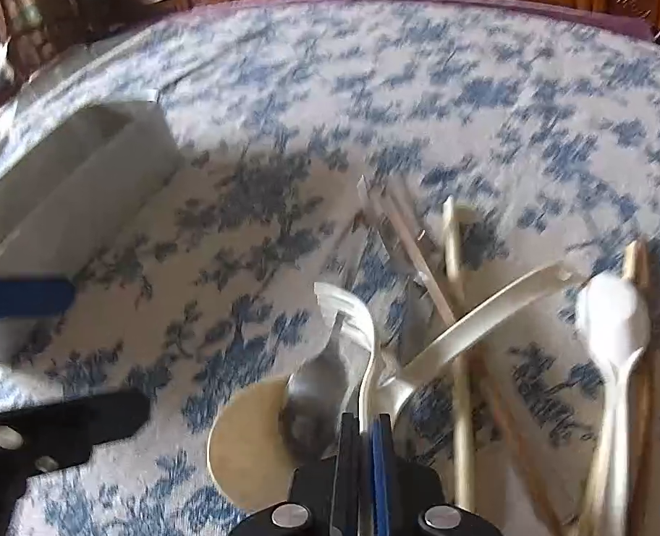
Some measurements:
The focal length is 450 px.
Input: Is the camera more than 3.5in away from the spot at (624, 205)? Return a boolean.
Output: true
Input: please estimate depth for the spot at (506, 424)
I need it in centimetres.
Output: 14.3cm
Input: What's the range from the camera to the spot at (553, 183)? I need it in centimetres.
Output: 23.6cm
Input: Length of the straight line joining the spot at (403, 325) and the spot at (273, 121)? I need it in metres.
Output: 0.219m
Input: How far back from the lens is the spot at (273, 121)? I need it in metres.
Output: 0.336m
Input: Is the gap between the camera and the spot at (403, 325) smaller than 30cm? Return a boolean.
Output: true
